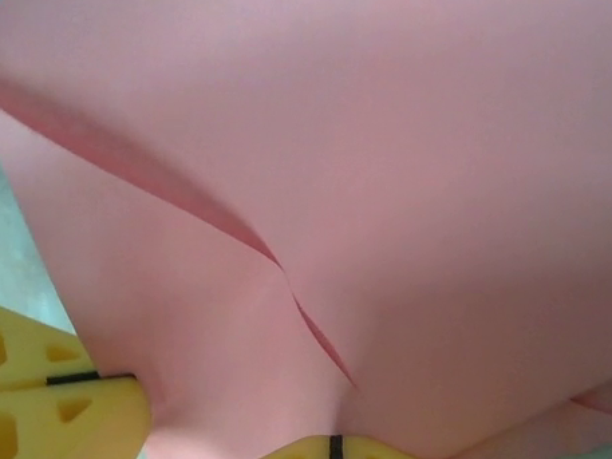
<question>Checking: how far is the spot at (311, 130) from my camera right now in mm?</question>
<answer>Approximately 85 mm.</answer>
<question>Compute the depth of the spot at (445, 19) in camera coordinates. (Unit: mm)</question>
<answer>Its depth is about 68 mm.</answer>
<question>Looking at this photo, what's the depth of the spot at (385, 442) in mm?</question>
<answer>Its depth is about 86 mm.</answer>
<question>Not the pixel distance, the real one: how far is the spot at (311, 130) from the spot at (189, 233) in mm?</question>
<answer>My estimate is 38 mm.</answer>
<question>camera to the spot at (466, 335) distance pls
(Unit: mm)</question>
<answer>It's about 72 mm away.</answer>
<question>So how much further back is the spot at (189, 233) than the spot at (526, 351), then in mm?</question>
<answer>Roughly 42 mm farther from the camera.</answer>
